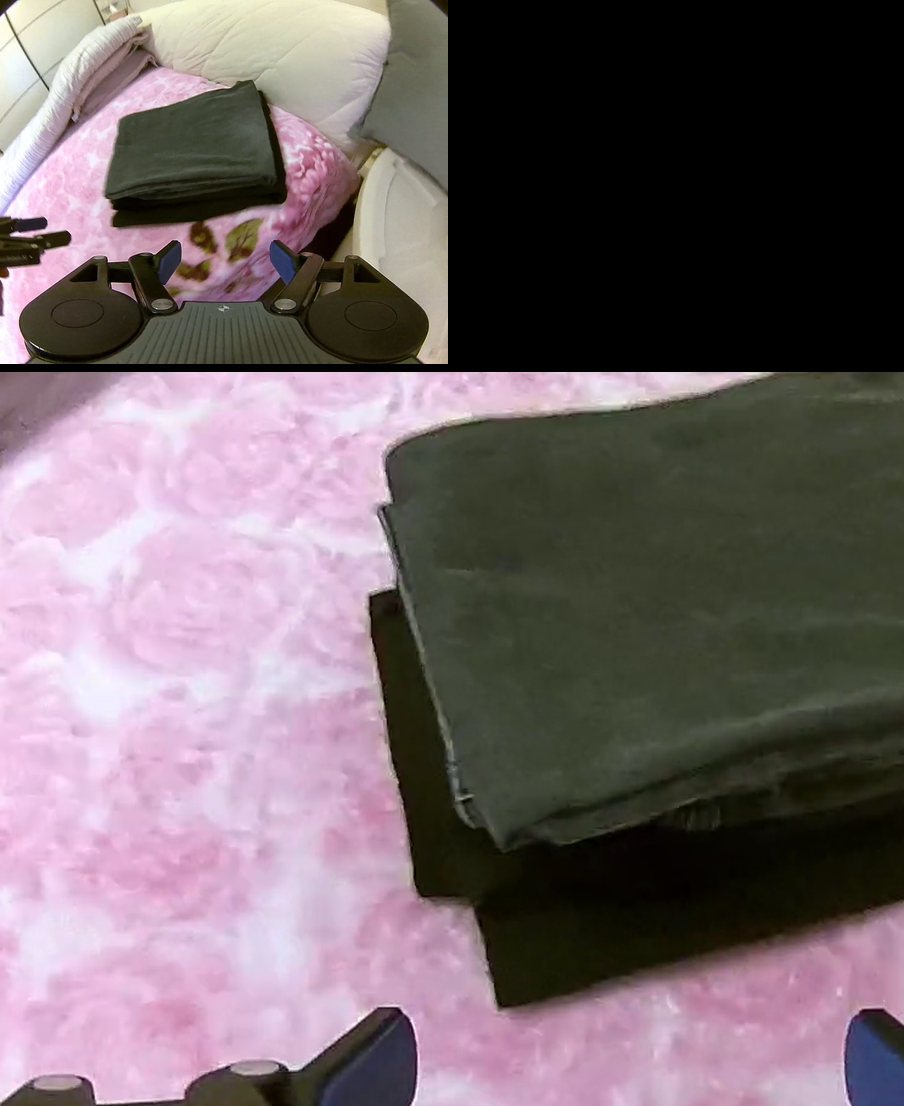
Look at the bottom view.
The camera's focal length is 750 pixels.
Estimate the camera's range to the spot at 791,841. Use inches. Number only. Answer: 11.4
Let me know the depth of the spot at 324,891. Use inches. Number only. Answer: 12.8
Camera-to-spot at 478,593 range, in inches? Number only. Answer: 13.1
